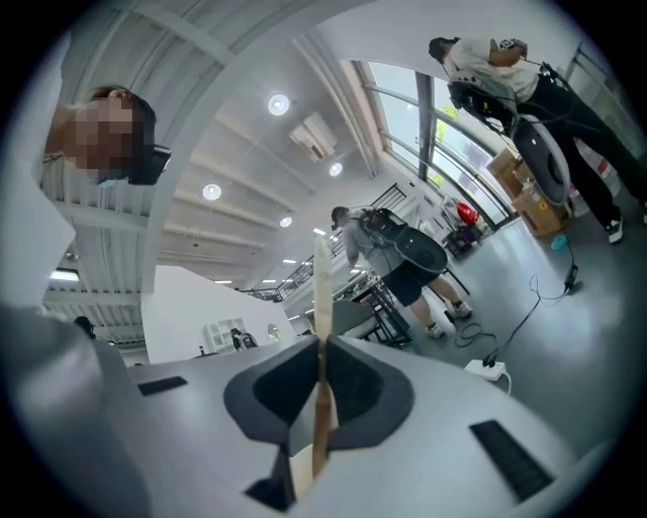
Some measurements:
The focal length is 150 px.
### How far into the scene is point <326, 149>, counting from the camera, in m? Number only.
4.429

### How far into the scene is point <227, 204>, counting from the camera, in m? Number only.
5.291

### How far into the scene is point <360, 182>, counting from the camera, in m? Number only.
6.315

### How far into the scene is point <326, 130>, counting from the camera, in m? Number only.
3.868

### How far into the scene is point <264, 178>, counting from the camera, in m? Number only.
5.126

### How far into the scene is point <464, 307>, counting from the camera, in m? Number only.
1.055

